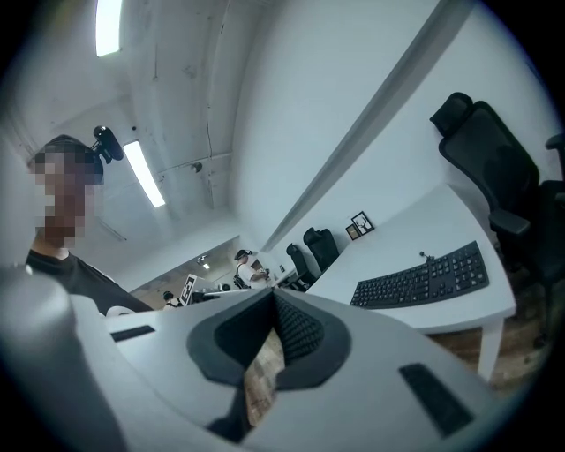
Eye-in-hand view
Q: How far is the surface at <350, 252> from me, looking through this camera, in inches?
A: 38.3 in
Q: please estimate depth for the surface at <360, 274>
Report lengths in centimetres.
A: 57.1 cm
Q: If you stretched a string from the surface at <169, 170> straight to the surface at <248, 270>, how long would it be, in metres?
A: 2.079 m
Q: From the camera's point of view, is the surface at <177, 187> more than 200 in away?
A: no
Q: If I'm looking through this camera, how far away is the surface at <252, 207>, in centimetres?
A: 236.3 cm
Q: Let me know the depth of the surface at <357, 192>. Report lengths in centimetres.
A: 105.5 cm
